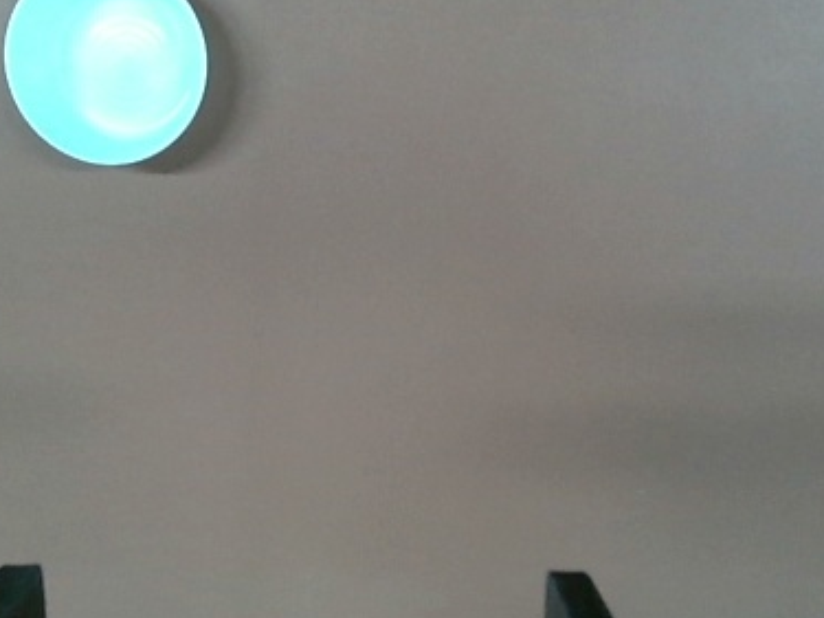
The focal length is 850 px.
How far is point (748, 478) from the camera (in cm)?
57.0
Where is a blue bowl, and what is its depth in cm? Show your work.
Location: (102, 47)
Edge pixels: (5, 59), (205, 59)
Apparent size = 205 − 5 = 200 px
Actual size ≈ 11.6 cm
Distance = focal length × actual size ÷ apparent size = 850 × 11.6 ÷ 200 = 49.3 cm
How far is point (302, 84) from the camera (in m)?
0.53
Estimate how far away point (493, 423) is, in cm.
57.1
